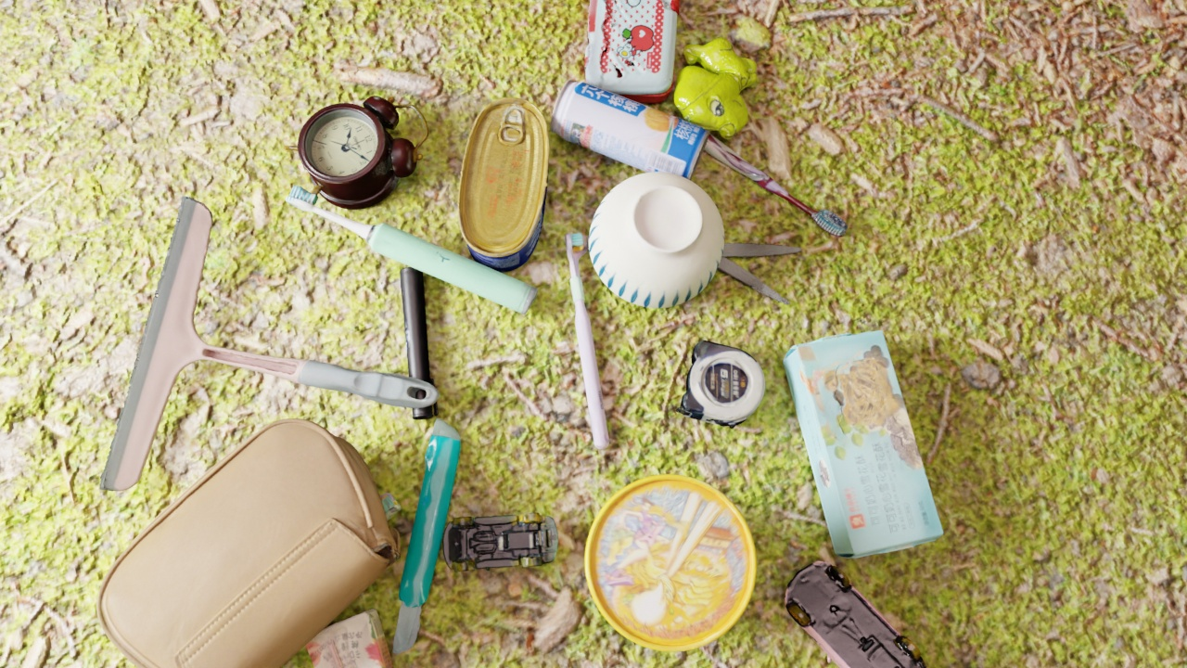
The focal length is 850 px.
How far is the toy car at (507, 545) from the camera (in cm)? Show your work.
Opposite edges: (442, 544), (558, 539)
Real span across the view ≈ 9.2 cm
Apparent span = √((558 − 442)² + (544 − 539)²) = 116 px
Distance from the camera = focal length × real span / apparent span = 850 × 9.2 / 116 = 67.4 cm
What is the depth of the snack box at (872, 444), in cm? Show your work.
Opposite edges: (829, 337), (891, 552)
Real span across the view ≈ 18.2 cm
Apparent span = √((891 − 829)² + (552 − 337)²) = 224 px
Distance from the camera = focal length × real span / apparent span = 850 × 18.2 / 224 = 69.1 cm
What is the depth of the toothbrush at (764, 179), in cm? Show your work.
Opposite edges: (705, 141), (846, 231)
Real span across the view ≈ 15.1 cm
Apparent span = √((846 − 705)² + (231 − 141)²) = 167 px
Distance from the camera = focal length × real span / apparent span = 850 × 15.1 / 167 = 76.9 cm
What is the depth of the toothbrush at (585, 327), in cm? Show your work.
Opposite edges: (573, 233), (600, 450)
Real span across the view ≈ 18.6 cm
Apparent span = √((600 − 573)² + (450 − 233)²) = 219 px
Distance from the camera = focal length × real span / apparent span = 850 × 18.6 / 219 = 72.2 cm
